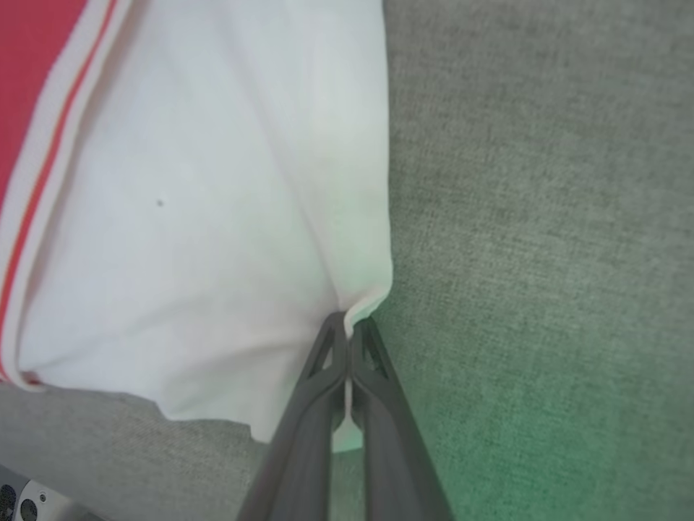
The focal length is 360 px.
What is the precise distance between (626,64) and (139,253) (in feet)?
0.433

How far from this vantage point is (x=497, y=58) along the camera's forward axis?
8.4cm

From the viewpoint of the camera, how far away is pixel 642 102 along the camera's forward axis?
0.081 metres

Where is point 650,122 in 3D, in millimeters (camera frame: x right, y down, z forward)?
(70, -32, 81)

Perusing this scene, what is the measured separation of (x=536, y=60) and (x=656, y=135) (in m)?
0.033

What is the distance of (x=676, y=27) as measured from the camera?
77 mm

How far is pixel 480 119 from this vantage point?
88mm

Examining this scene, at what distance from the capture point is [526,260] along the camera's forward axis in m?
0.089

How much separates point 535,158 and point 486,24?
3.3 centimetres

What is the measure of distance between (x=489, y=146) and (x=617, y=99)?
0.097 ft

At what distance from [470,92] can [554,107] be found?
20mm

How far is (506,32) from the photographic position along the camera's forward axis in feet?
0.270

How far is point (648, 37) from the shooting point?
3.08 inches

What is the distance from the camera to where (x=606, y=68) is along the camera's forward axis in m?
0.081

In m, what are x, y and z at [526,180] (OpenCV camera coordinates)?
(0.044, -0.020, 0.088)

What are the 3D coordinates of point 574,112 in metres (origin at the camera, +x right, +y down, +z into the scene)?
(0.053, -0.035, 0.084)

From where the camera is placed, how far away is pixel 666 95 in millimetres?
80
